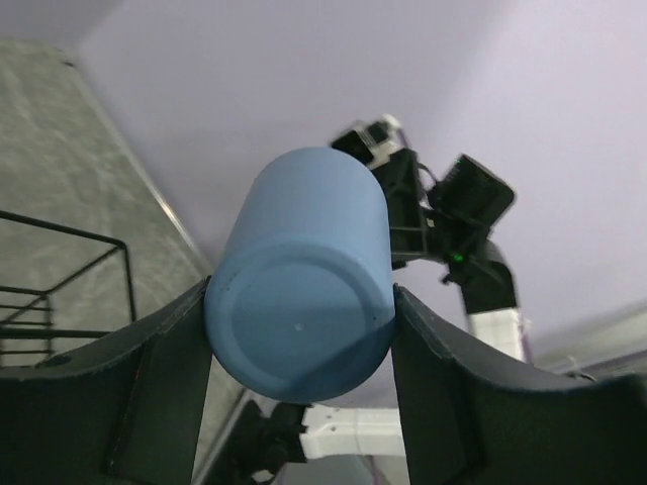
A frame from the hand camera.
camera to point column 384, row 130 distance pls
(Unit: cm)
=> 40.1
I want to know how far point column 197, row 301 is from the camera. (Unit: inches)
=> 4.8
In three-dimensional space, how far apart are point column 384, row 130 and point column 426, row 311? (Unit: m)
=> 0.319
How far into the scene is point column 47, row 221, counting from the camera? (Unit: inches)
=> 21.4
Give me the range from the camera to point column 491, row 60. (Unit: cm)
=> 64.8
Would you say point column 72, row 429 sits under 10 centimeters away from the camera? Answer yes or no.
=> Yes
